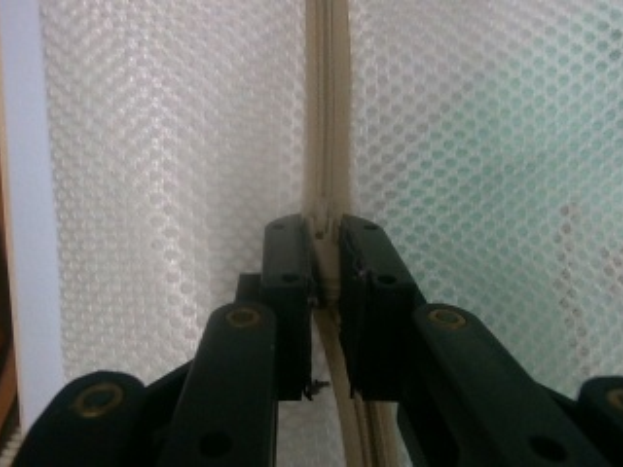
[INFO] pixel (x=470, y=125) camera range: 0.127 metres
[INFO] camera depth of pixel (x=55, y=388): 0.116 metres
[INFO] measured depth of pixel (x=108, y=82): 0.116 metres
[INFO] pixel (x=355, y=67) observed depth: 0.107 metres
